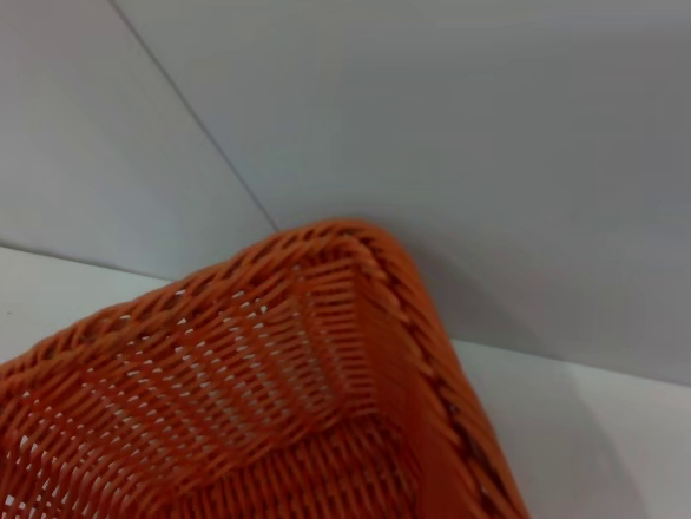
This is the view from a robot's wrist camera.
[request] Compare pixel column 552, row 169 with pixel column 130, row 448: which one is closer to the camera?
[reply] Pretty sure it's pixel column 552, row 169.
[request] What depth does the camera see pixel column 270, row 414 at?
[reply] About 0.340 metres.
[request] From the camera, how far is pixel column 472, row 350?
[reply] Roughly 0.334 metres.
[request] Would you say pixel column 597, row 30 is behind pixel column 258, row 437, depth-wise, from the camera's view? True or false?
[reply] false
